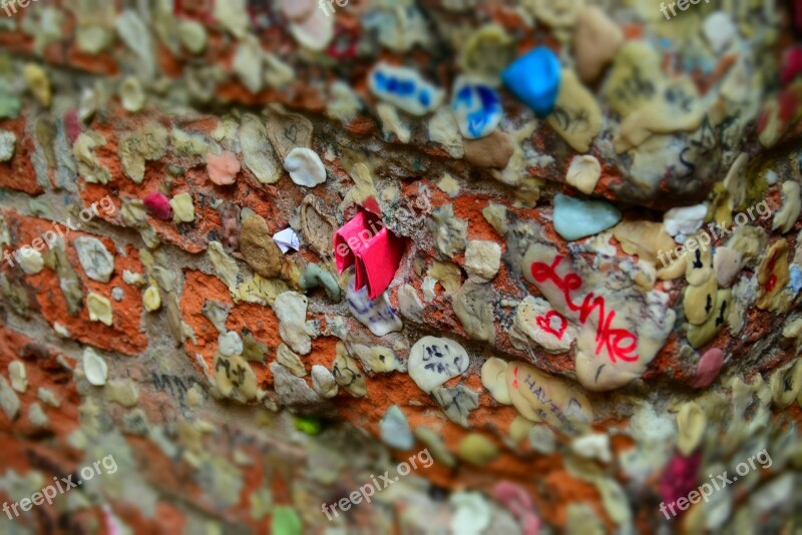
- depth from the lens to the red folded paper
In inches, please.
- Close to 25.3 inches.
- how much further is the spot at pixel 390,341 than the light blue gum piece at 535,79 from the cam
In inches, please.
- Around 4.4 inches deeper.
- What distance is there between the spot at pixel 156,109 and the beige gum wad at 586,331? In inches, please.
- They're about 9.8 inches apart.
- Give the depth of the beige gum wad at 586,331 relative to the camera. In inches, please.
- Looks like 23.5 inches.
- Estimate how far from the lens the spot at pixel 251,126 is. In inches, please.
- Its depth is about 26.0 inches.
